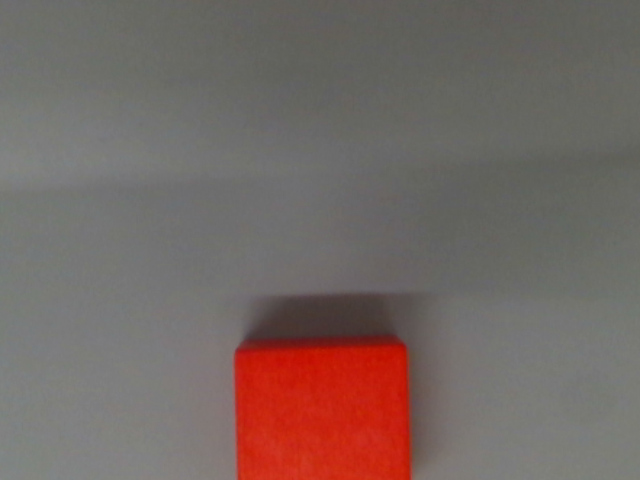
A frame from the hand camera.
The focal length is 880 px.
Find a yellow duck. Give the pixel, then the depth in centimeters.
I can't answer that: there isn't a yellow duck in the photo.
Give the pixel coordinates of a red block.
x=322, y=429
